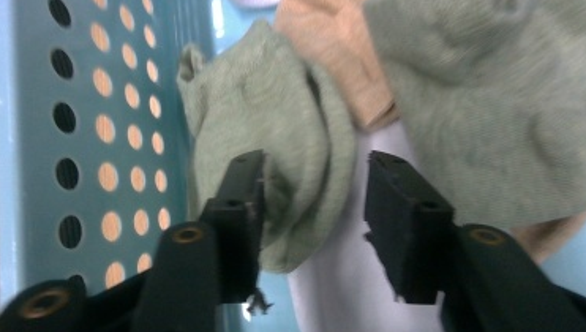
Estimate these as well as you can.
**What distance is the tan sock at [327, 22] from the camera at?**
13.7 centimetres.

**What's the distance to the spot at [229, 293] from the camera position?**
7.5 centimetres.

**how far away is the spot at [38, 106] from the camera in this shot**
8.1 centimetres.

